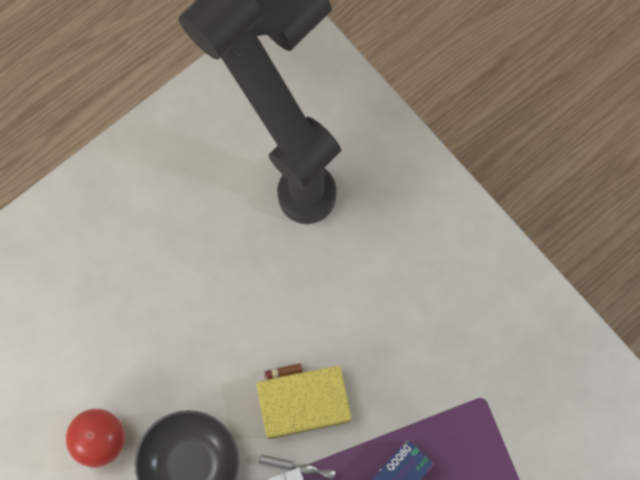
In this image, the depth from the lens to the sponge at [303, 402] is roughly 5.0 feet.
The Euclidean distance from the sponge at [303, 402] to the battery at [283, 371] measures 0.2 feet.
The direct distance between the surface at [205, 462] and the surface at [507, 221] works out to 1.7 feet.
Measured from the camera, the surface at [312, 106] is 5.5 feet away.
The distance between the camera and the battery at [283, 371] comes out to 5.1 feet.
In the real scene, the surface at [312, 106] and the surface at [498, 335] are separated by 1.3 feet, point to point.
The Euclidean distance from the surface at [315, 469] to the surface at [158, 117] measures 1.7 feet.
